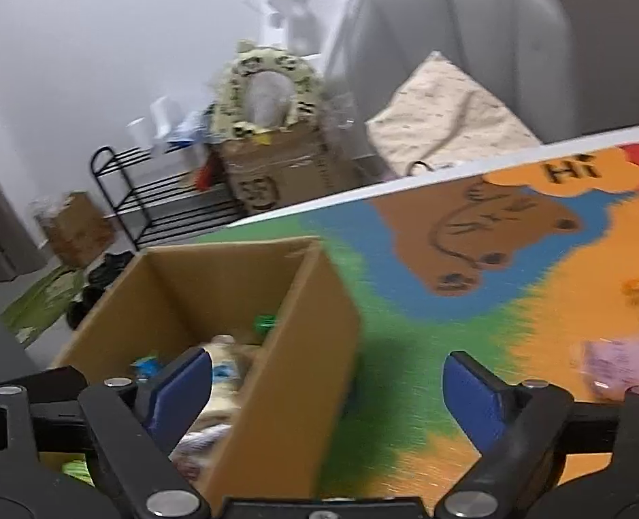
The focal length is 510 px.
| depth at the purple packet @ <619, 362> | 25 centimetres. |
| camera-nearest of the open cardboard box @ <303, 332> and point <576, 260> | The open cardboard box @ <303, 332>. |
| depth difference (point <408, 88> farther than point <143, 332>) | 62 centimetres. |
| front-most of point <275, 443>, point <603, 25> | Point <275, 443>. |
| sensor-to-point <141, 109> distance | 215 centimetres. |
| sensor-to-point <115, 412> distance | 8 centimetres. |
